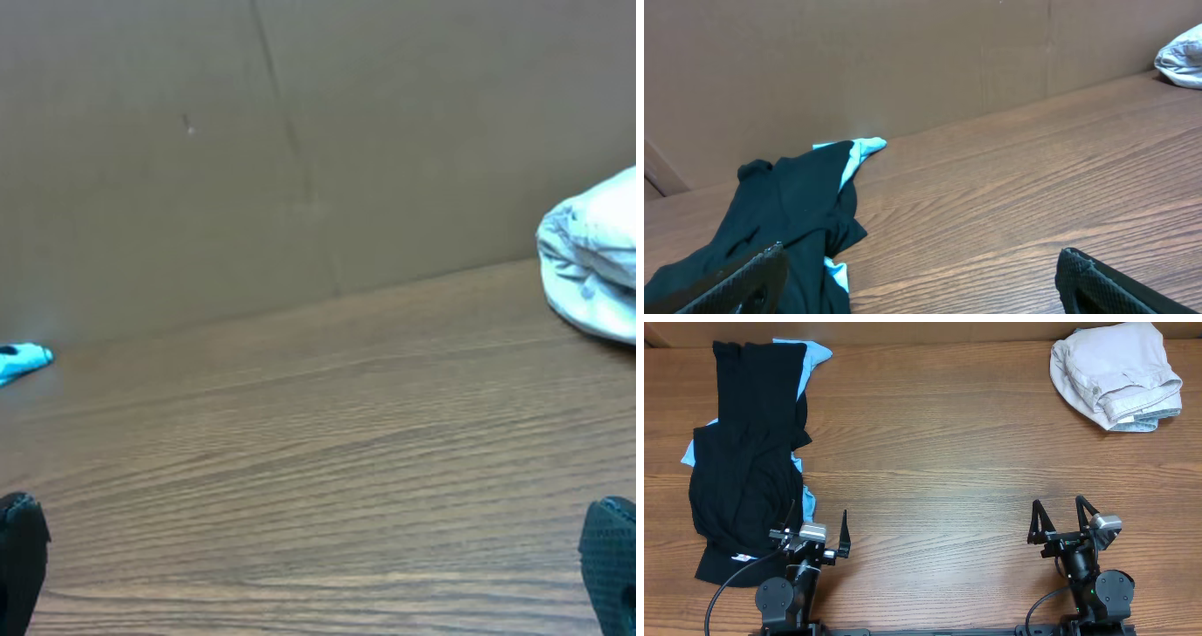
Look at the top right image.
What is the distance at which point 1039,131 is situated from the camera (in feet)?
1.675

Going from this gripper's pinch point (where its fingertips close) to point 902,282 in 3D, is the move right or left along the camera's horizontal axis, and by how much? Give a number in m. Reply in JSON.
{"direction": "left", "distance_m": 0.022}

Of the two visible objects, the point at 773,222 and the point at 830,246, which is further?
the point at 773,222

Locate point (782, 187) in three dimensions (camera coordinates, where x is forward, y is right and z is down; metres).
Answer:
(0.482, -0.243, 0.050)

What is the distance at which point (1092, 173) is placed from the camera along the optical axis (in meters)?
0.379

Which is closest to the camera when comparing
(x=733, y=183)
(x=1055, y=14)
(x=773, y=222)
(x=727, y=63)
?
(x=773, y=222)

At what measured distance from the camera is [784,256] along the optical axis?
0.094 m

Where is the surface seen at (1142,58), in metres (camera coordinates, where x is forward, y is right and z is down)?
(0.634, 0.495, -0.227)

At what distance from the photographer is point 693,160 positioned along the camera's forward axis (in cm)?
57.0

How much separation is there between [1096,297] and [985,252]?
9.47 inches

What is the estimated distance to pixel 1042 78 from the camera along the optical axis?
613 millimetres

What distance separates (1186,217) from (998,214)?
18.9cm

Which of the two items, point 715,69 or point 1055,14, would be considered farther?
point 1055,14

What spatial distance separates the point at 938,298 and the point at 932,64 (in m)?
0.425

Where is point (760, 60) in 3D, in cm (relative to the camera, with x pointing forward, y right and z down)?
(49.5, -28.9, -17.2)

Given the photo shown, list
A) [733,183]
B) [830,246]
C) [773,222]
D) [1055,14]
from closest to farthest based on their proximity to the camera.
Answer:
[830,246]
[773,222]
[1055,14]
[733,183]

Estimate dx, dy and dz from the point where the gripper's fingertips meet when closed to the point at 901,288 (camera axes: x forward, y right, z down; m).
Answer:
(0.193, -0.022, 0.099)

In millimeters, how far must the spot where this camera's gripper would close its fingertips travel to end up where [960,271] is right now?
217

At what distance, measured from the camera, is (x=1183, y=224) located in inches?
11.14

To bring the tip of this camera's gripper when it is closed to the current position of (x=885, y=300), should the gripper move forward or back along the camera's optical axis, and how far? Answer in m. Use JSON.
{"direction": "forward", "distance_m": 0.184}

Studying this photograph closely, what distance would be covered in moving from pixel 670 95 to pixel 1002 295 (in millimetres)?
624

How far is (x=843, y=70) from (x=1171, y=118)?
0.566 meters

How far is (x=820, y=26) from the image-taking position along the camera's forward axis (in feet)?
1.586

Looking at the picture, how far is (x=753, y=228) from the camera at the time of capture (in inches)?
15.09

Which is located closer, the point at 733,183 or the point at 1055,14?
the point at 1055,14

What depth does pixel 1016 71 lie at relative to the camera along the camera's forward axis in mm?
593

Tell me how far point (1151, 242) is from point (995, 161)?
225mm
